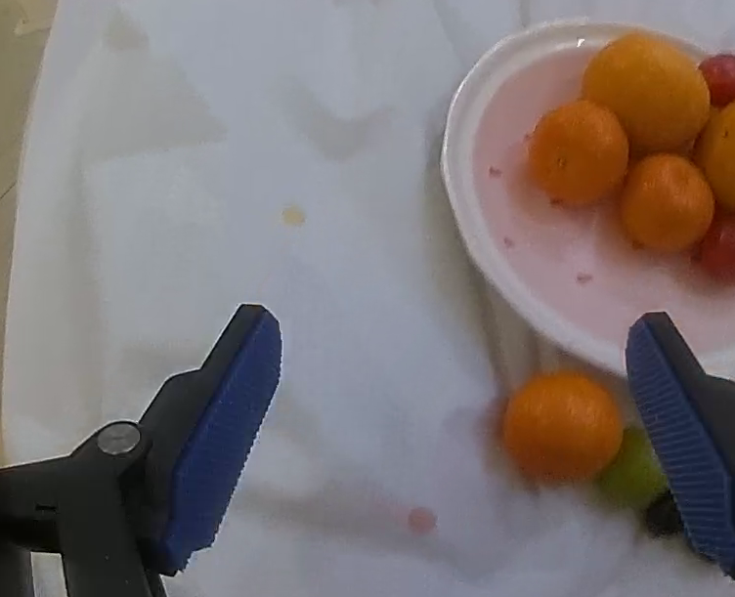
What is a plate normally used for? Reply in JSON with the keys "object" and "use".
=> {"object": "plate", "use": "holding or serving food"}
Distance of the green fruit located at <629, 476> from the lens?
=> Looks like 0.203 m.
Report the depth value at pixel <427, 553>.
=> Around 0.206 m.
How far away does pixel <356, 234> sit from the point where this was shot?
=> Its depth is about 0.243 m.
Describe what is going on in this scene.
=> A gripper with two dark jaws lined with ridged blue pads is open above a pale cloth with faint markings. A white-rimmed pink plate holding orange and red fruit sits at the upper right. Below the plate, an orange fruit lies on the cloth beside a green one and something dark.
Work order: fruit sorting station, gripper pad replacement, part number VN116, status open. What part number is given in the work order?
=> VN116
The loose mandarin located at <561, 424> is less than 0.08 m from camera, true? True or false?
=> false
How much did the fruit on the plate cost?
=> Can't tell from the photo.
